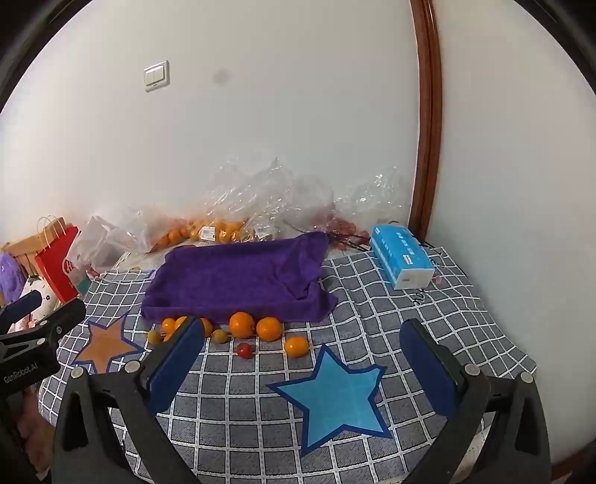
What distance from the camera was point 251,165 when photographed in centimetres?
60.9

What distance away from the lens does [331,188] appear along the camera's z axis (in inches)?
26.03

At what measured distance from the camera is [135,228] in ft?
1.53

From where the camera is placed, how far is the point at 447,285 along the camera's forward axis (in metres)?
0.43

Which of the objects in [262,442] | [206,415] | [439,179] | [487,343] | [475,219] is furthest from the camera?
[439,179]

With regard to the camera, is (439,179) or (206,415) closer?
(206,415)

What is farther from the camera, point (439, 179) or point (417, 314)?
point (439, 179)

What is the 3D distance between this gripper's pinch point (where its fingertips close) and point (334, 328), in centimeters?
25.3

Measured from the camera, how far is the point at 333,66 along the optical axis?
0.46 m

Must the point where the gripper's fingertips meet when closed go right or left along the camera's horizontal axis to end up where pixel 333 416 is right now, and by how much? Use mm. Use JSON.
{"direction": "right", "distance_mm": 39}

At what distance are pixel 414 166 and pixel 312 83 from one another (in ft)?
1.30

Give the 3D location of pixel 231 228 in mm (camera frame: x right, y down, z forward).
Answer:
(-192, -68, 599)

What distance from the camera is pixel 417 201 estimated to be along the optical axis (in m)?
0.66

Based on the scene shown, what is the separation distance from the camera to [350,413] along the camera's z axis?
23.9cm

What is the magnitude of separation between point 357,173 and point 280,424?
0.64 metres

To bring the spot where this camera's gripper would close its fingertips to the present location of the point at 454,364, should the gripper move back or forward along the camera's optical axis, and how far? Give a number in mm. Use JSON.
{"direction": "back", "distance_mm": 64}

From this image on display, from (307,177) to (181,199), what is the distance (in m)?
0.40

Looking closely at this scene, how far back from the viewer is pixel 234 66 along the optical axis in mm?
445

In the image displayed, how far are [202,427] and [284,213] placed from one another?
1.550ft

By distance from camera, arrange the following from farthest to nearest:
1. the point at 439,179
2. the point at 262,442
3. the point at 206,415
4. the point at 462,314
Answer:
the point at 439,179
the point at 462,314
the point at 206,415
the point at 262,442

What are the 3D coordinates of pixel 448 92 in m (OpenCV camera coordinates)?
(0.408, -0.452, 0.423)

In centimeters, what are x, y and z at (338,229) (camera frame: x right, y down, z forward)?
(9.3, -6.1, 58.1)

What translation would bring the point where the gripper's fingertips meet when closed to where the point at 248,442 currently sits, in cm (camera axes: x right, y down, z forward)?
(-6.8, 19.8, 7.7)

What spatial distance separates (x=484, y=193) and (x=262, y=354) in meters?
0.58

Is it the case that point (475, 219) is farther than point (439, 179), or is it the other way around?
point (439, 179)

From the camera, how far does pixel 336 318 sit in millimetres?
380

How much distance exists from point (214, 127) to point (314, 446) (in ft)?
2.37
